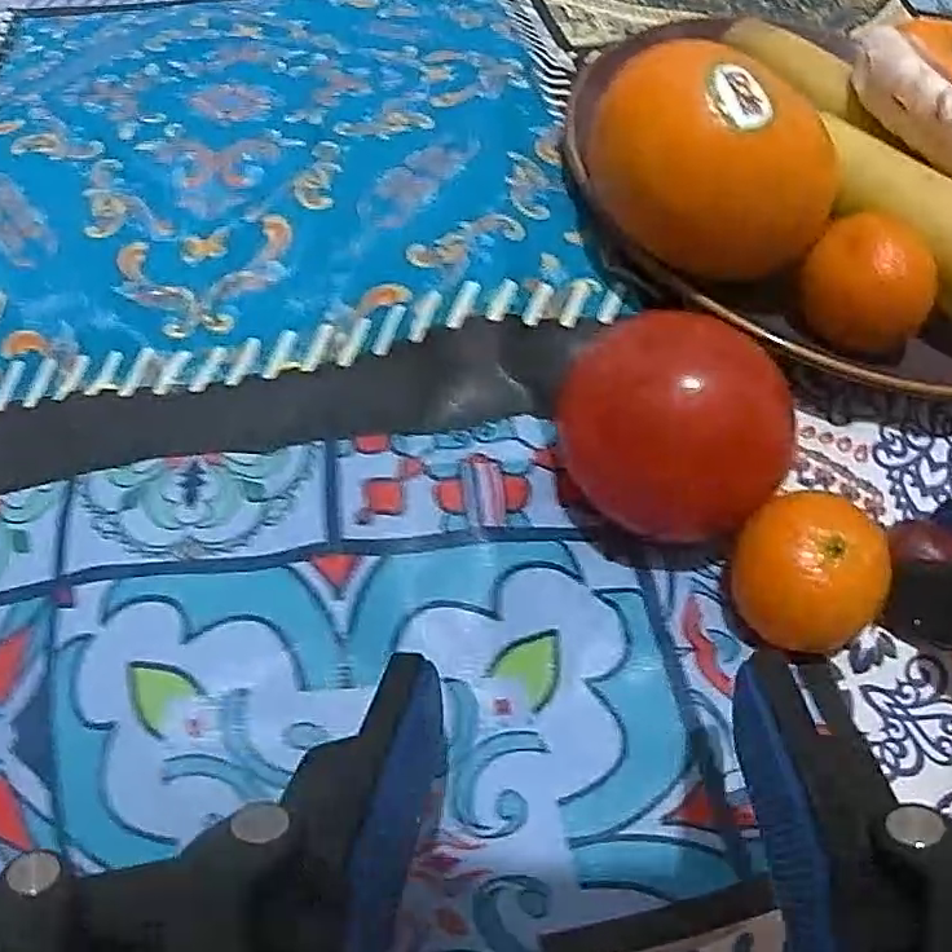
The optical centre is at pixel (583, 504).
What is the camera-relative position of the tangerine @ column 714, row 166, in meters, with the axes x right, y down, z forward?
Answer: (0.028, -0.069, 0.169)
